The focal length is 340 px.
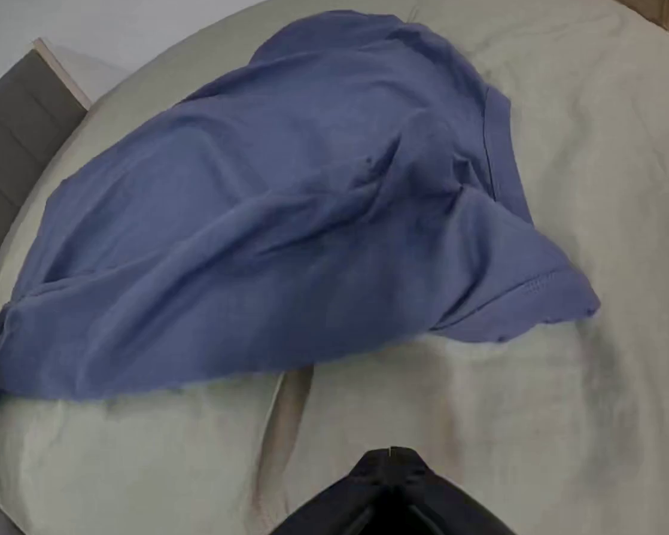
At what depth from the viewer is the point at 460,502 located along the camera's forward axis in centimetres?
6.3

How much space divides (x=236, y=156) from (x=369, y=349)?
0.706ft

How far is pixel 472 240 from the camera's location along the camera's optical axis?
15.1cm

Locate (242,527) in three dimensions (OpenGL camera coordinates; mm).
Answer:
(-49, -118, -125)

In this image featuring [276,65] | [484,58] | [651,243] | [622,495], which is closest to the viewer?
[622,495]

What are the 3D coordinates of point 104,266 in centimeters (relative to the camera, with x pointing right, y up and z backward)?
(-21.8, 0.8, -27.9)

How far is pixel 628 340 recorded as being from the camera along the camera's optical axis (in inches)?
4.29

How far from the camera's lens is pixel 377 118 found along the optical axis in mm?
240

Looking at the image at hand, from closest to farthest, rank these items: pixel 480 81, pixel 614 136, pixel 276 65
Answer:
pixel 614 136 < pixel 480 81 < pixel 276 65

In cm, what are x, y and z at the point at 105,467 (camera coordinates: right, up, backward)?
(-16.0, -12.4, -16.9)

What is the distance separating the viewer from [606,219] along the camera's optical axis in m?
0.142

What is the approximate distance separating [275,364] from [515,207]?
0.482 ft

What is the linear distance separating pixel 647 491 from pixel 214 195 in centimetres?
32.2

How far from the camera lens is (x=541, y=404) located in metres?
0.111

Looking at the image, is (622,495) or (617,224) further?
(617,224)

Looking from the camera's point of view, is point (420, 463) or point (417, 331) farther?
point (417, 331)

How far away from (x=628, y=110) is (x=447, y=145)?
0.164m

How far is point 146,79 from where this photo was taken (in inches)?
27.28

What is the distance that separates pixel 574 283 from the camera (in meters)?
0.126

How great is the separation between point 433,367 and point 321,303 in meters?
0.059

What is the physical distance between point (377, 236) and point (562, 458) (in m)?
0.131

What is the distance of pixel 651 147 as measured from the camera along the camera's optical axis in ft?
0.511
